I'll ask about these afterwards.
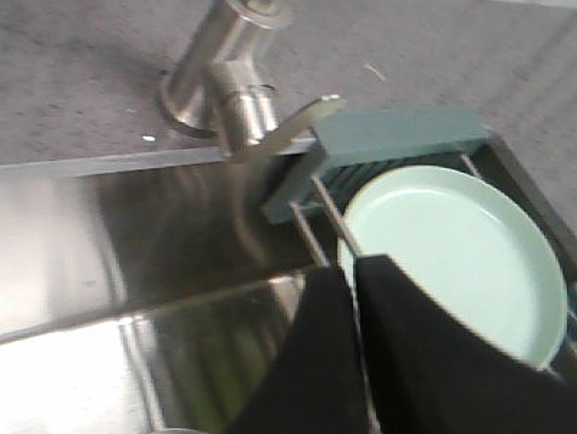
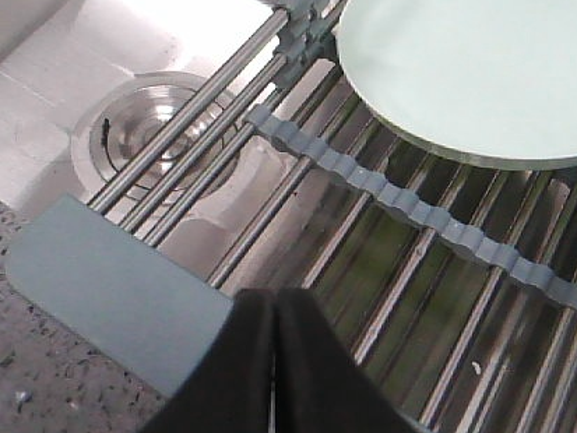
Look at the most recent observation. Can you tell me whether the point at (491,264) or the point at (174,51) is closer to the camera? The point at (491,264)
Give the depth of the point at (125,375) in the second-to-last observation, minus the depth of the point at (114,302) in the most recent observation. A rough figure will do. 33 cm
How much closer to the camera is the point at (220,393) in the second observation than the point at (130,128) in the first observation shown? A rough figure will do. 32 cm
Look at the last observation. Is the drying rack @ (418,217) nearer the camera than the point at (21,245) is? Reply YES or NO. NO
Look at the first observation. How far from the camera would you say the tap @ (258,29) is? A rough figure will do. 37 cm
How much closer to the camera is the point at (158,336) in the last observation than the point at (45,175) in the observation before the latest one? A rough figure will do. 18 cm
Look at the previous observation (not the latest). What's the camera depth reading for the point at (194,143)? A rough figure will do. 42 cm
